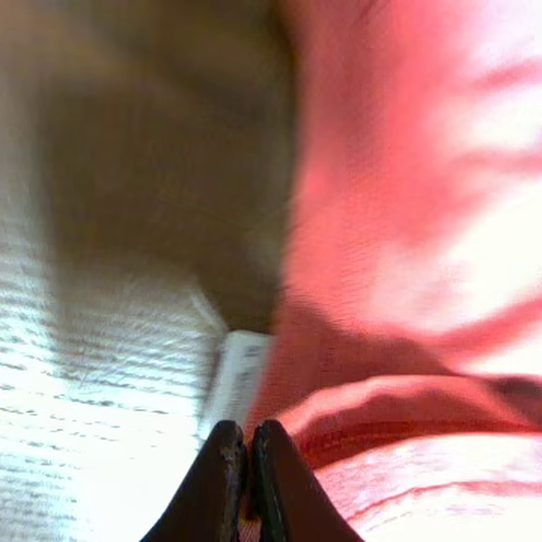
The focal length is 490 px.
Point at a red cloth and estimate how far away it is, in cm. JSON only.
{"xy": [491, 392], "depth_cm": 14.5}
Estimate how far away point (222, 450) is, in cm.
7.8
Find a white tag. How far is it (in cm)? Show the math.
Location: (247, 345)
Edges: (214, 380), (255, 393)
Apparent size = √((255 − 214)² + (393 − 380)²) = 43 px
Physical size ≈ 1.2 cm
Depth = focal length × physical size ÷ apparent size = 490 × 1.2 ÷ 43 = 13.7 cm
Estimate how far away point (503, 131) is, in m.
0.13
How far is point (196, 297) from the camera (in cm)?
12.4
